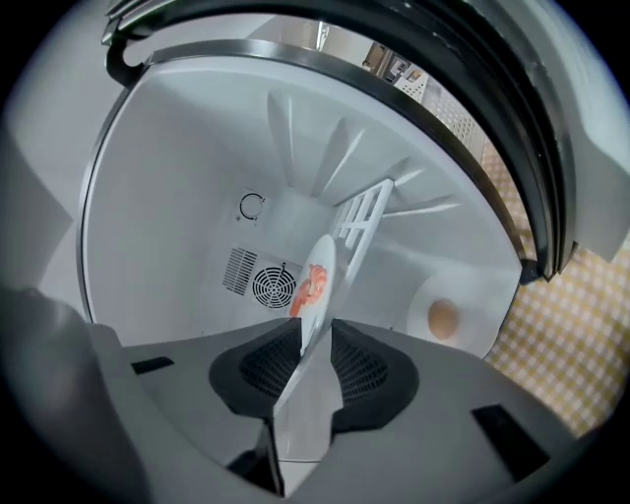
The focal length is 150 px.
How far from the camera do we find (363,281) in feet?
0.923

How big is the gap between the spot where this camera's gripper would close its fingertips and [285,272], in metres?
0.164

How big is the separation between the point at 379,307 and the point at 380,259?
104 mm

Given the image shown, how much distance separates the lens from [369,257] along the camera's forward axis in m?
0.275

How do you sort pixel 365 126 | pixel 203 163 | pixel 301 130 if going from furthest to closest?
pixel 203 163 > pixel 301 130 > pixel 365 126

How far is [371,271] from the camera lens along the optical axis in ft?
0.922

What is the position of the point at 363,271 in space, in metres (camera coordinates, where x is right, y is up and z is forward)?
(0.087, -0.038, 0.279)

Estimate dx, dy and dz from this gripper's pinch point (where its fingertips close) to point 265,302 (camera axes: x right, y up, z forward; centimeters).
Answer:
(-9.4, -4.5, 16.0)

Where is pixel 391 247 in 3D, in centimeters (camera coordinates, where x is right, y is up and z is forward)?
(14.3, 0.7, 27.6)

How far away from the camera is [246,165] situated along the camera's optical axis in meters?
0.185

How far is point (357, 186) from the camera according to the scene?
142mm

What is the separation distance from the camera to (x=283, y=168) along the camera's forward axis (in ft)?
0.539

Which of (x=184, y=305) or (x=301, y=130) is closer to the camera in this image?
(x=301, y=130)

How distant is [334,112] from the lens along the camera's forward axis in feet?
0.205

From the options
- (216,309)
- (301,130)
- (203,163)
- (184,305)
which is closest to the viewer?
(301,130)

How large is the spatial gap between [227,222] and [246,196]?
0.186ft

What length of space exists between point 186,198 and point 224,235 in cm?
11.1

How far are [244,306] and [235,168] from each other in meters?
0.245

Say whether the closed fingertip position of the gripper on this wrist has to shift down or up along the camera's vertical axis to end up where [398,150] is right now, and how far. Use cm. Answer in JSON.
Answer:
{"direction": "up", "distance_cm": 11.2}

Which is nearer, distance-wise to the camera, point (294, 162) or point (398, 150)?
point (398, 150)

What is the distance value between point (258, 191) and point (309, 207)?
0.092m

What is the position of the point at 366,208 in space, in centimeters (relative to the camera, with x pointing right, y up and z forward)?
(4.5, 4.1, 13.4)

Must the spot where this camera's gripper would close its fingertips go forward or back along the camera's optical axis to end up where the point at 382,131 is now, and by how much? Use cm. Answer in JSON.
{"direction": "back", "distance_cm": 4.3}

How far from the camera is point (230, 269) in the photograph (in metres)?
0.250

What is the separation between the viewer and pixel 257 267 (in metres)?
0.256

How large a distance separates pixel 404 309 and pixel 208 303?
1.281 feet

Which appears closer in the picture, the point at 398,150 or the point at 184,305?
the point at 398,150
